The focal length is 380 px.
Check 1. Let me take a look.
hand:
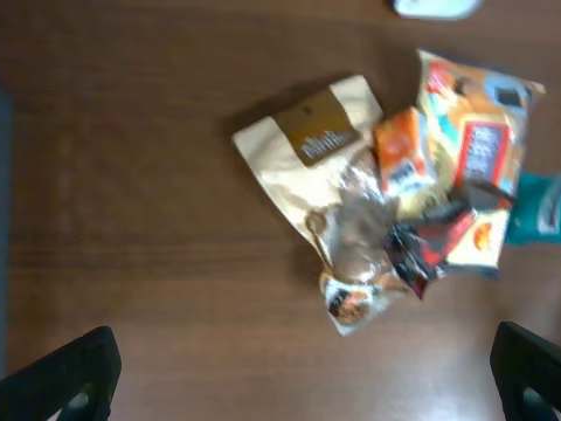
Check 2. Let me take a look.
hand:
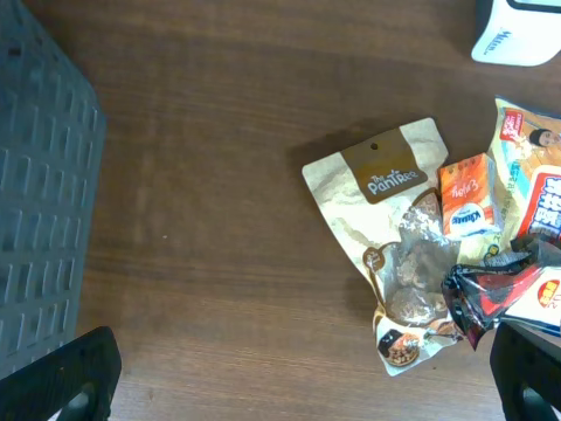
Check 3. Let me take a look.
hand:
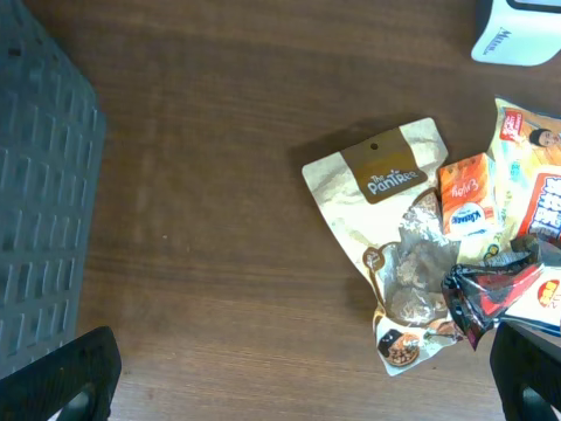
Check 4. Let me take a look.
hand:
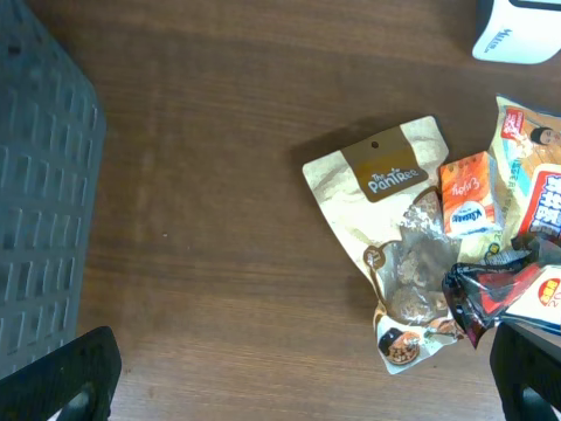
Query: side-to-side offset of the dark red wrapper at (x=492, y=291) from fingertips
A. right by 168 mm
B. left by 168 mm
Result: A
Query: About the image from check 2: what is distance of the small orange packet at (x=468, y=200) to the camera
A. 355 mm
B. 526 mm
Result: A
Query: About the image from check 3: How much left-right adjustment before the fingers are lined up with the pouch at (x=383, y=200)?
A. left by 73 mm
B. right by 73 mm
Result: B
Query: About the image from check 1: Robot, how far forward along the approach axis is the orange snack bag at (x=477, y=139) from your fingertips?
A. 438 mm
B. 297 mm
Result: B
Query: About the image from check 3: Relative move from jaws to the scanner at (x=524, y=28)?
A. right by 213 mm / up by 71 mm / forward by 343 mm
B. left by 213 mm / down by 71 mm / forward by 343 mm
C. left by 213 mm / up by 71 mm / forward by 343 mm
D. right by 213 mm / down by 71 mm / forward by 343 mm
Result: A
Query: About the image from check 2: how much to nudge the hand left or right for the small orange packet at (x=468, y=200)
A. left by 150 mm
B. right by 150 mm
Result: B
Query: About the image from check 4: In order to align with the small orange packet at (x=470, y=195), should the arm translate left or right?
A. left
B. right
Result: B
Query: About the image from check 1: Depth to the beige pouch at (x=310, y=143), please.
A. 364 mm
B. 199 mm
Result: A
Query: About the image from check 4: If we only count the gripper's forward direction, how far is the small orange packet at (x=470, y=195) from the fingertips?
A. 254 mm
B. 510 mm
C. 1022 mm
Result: A
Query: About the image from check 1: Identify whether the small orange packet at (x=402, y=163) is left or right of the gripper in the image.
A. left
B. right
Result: B
